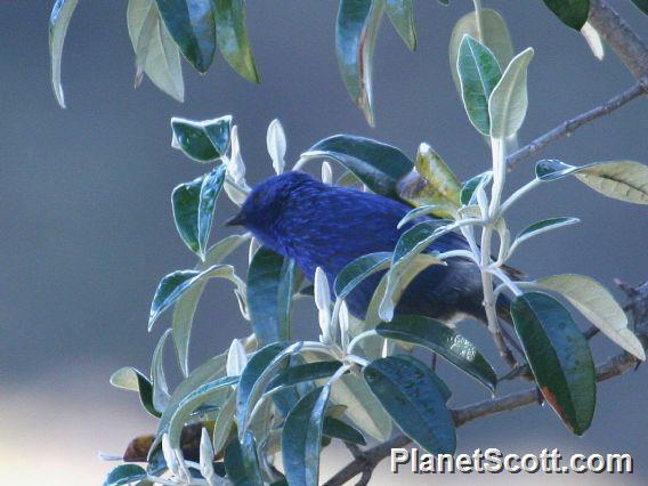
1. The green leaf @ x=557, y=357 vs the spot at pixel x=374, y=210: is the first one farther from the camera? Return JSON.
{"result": false}
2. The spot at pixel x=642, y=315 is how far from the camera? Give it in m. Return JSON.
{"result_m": 0.671}
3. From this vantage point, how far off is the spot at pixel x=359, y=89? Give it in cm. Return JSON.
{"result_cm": 70.0}
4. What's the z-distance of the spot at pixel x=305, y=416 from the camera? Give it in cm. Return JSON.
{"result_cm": 65.4}
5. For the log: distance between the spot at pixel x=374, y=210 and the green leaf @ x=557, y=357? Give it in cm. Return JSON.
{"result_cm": 21.3}
